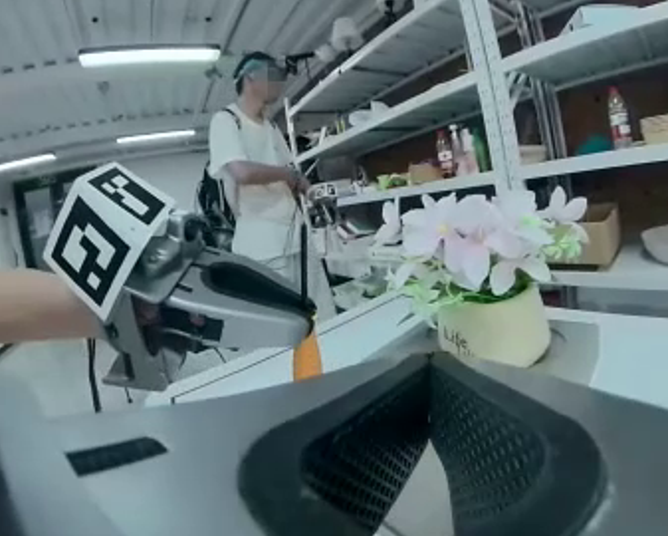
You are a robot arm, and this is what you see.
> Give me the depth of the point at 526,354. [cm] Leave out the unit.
25.3
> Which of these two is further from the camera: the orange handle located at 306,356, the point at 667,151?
point at 667,151
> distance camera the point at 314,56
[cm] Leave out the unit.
227.8
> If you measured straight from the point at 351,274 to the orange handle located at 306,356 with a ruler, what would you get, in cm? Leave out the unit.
318.8
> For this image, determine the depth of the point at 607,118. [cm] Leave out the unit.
91.5
